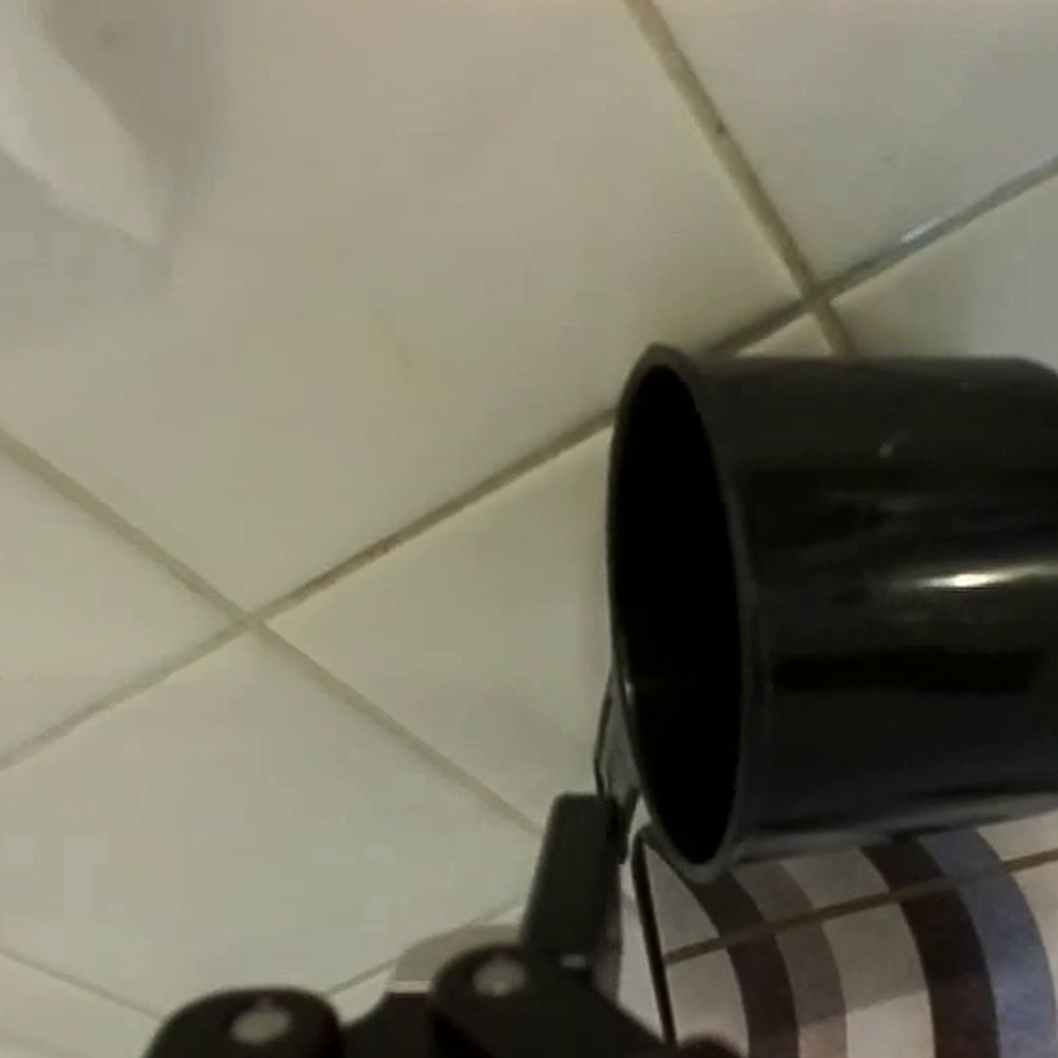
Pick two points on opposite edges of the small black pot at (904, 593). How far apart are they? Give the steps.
Real span: about 6.5 cm
Edges: (879, 360), (879, 836)
Span in the image = 836 - 360 = 476 px
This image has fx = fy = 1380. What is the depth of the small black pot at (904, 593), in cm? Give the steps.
Distance = focal length * real span / span in the image = 1380 * 6.5 / 476 = 18.8 cm
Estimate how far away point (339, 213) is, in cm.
18.7
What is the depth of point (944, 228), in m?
0.21
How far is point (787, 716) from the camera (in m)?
0.17
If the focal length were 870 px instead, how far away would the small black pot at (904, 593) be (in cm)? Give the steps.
Distance = focal length * real span / span in the image = 870 * 6.5 / 476 = 11.9 cm
